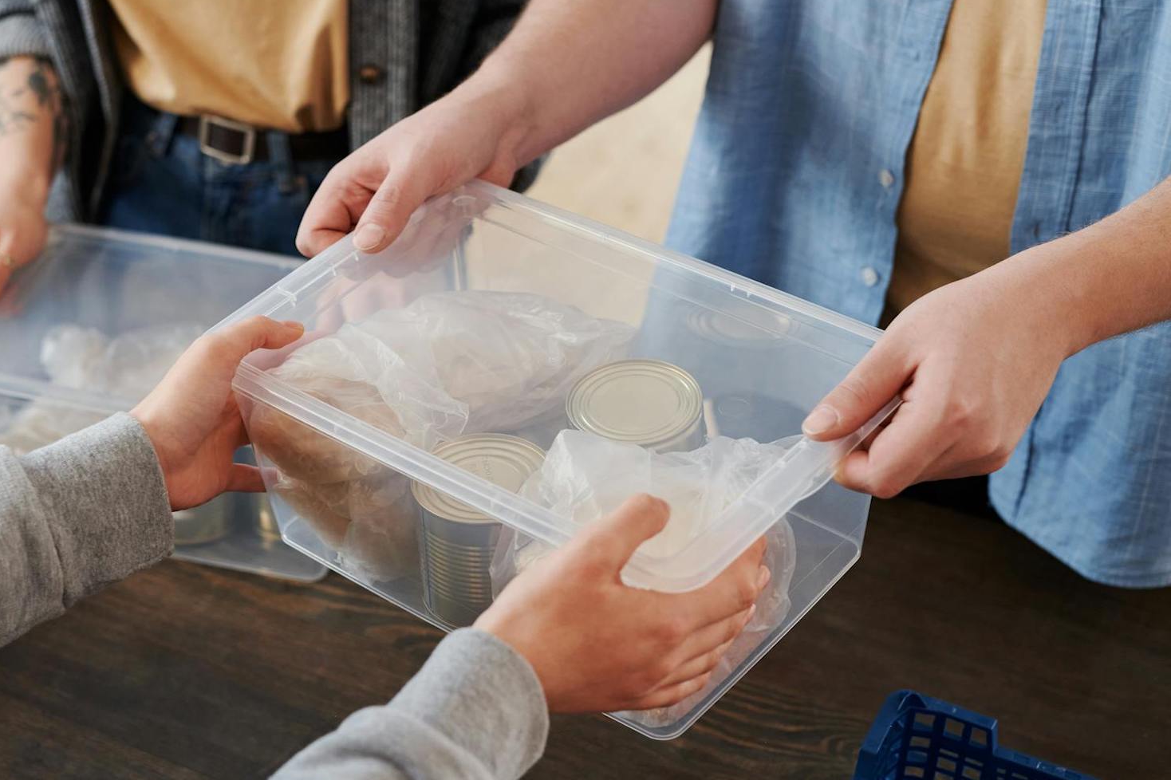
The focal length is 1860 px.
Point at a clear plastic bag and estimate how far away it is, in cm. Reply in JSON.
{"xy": [421, 402], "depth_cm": 96.2}
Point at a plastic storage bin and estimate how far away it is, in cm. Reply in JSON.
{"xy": [593, 279], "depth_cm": 106.8}
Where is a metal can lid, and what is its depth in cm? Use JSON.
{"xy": [635, 402], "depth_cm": 98.3}
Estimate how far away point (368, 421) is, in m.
0.954
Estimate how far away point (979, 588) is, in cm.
115.0
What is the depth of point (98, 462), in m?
0.998
